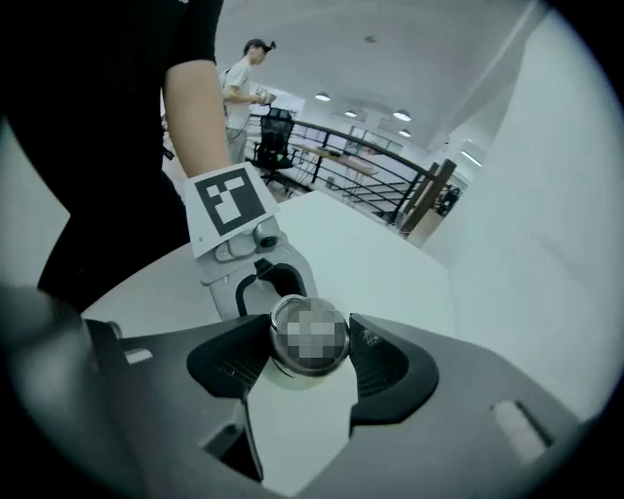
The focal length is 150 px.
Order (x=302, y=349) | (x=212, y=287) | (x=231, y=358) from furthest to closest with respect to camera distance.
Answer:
(x=212, y=287)
(x=302, y=349)
(x=231, y=358)

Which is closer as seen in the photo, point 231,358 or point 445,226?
point 231,358

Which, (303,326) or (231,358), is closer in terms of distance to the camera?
(231,358)

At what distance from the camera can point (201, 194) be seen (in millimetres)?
100

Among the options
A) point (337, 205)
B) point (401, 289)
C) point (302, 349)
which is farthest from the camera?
point (337, 205)

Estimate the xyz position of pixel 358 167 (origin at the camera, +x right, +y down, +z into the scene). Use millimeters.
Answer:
(500, -866, 1488)

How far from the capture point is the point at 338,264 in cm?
33.0

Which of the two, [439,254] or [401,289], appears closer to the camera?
[401,289]

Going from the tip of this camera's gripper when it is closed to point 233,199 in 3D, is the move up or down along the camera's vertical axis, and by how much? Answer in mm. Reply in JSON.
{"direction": "up", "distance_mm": 94}

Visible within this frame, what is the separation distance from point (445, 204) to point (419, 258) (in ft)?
15.233

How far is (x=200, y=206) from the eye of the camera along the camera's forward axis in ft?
0.327

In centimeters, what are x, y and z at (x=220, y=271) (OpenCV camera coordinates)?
(-8.4, 2.4, 12.1)

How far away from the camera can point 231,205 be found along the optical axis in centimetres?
11.7

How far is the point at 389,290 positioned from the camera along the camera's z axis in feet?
1.015

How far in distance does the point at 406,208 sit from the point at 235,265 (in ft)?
8.993

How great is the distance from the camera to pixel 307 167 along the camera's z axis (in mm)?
2315

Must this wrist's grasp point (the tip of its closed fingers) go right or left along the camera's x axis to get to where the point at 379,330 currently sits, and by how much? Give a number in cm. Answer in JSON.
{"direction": "right", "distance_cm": 4.0}

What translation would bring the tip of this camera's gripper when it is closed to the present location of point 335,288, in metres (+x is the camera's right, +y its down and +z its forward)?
(0.052, 0.034, 0.177)

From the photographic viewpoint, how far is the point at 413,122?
8.661 ft

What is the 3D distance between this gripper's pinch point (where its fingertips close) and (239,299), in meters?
0.068

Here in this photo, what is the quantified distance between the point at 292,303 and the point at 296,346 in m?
0.027

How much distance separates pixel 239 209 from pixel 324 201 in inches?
17.15

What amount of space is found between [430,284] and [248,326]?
0.480 m

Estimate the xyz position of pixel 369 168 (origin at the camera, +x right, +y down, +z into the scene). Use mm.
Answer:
(668, -923, 1587)

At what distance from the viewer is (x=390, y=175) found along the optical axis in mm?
1829

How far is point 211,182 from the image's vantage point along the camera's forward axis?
106 millimetres

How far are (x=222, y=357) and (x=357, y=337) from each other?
0.073 m
